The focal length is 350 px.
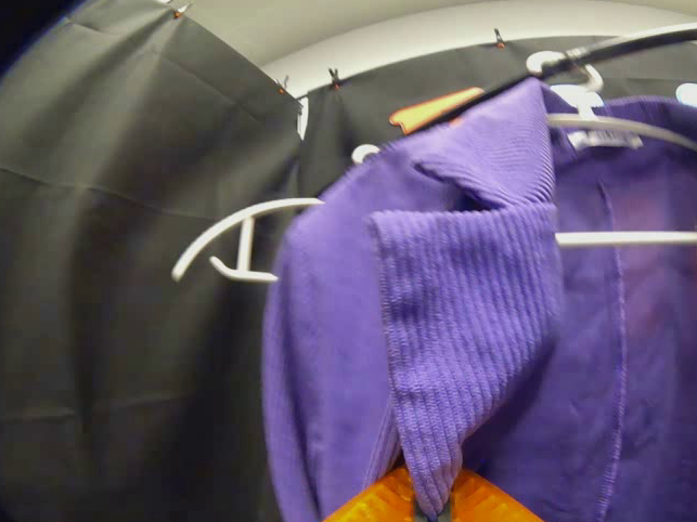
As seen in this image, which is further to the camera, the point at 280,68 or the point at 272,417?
the point at 280,68

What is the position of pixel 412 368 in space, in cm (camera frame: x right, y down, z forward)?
(1.8, 3.5, 9.4)

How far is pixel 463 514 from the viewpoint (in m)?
0.075

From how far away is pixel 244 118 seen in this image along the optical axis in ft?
2.894

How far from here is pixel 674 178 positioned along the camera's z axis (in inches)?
5.65

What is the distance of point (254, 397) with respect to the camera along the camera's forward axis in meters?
0.691

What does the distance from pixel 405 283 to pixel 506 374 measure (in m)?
0.045

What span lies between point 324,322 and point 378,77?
1.073 m

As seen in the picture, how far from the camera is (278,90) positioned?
104.9cm

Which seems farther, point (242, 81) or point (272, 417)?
point (242, 81)

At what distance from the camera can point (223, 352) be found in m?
0.665

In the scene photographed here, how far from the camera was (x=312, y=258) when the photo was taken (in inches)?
7.08

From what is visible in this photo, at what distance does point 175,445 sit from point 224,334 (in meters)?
0.281

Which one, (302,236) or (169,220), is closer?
(302,236)

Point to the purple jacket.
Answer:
(645, 360)

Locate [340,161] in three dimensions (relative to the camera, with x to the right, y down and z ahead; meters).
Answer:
(-0.034, -0.322, 0.965)

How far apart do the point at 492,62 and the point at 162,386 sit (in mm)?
1136

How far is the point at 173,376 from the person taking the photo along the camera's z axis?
1.780 feet
